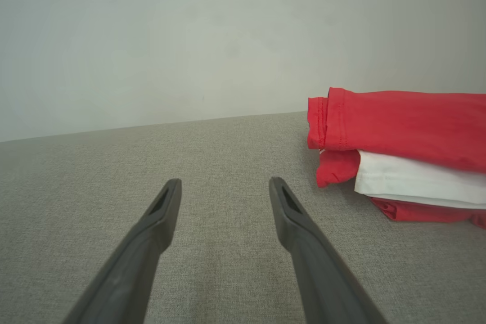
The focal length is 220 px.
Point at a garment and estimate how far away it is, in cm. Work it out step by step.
Location: (393, 178)
Opposite edges: (435, 205), (442, 166)
Apparent size = sqrt((442 - 435)^2 + (205 - 166)^2) = 40 px
Actual size ≈ 3.1 cm
Distance = focal length * actual size / apparent size = 220 * 3.1 / 40 = 17.1 cm
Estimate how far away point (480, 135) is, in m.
0.18
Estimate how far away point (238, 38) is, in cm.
48.3
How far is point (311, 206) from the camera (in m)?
0.21
